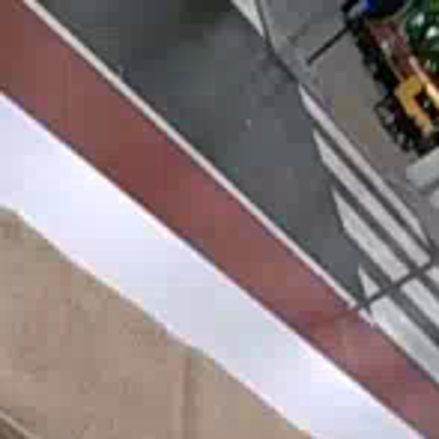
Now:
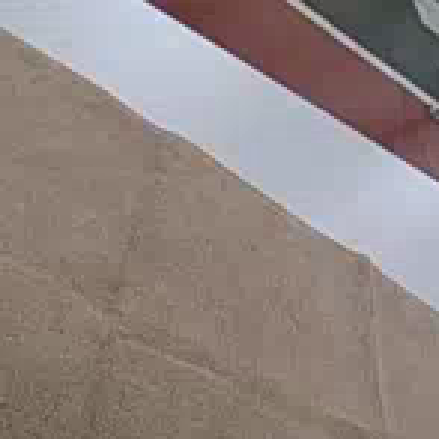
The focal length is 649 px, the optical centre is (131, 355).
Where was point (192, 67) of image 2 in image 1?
[144, 245]
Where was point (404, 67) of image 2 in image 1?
[327, 265]
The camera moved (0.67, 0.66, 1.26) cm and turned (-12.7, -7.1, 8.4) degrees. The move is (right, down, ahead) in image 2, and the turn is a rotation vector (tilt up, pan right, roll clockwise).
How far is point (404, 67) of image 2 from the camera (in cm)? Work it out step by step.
Same point in image 1: (327, 265)
Lens distortion: small
Without the rotation = (327, 265) rotated by (12.7, 7.1, -8.4) degrees = (406, 65)
Disparity in x = 406 - 404 = 2 px, too small to triangulate
Depth ≈ 343.0 cm
